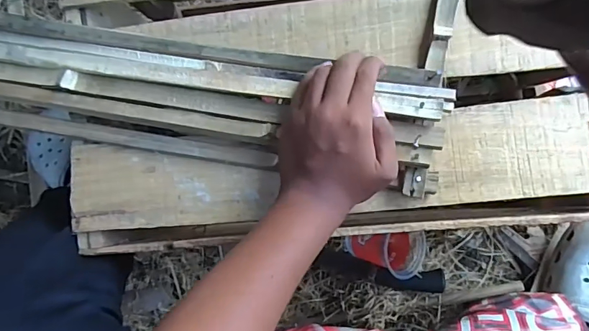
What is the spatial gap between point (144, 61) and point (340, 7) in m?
0.203

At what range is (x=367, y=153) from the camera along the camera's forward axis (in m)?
0.372

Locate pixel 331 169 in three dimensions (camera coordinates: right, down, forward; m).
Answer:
(0.032, 0.004, 0.374)

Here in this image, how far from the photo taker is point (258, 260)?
1.094ft

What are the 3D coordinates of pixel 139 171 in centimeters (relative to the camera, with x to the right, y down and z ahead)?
(-15.9, 0.7, 45.9)

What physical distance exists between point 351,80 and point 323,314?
0.441 meters

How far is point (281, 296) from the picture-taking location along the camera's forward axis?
33.9 cm

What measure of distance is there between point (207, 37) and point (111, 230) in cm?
22.6

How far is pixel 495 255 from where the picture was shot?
70.5cm

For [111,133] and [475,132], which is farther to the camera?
[111,133]

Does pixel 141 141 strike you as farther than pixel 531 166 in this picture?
Yes

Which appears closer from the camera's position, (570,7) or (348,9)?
(570,7)

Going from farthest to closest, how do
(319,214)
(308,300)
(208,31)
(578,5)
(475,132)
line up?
1. (308,300)
2. (208,31)
3. (475,132)
4. (319,214)
5. (578,5)

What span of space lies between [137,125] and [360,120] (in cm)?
23.1

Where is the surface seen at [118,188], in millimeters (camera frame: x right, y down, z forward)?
(-181, 24, 461)

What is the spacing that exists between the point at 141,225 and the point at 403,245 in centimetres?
42.0

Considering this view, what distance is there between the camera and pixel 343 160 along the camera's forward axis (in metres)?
0.371

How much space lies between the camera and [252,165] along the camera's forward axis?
43.7 centimetres

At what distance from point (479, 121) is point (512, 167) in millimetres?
53

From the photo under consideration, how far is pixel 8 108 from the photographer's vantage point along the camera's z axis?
1.580 ft

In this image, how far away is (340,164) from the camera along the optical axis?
37.2 cm

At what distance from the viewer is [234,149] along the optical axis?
43.4 centimetres

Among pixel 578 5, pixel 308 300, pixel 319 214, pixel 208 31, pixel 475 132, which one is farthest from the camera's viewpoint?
pixel 308 300
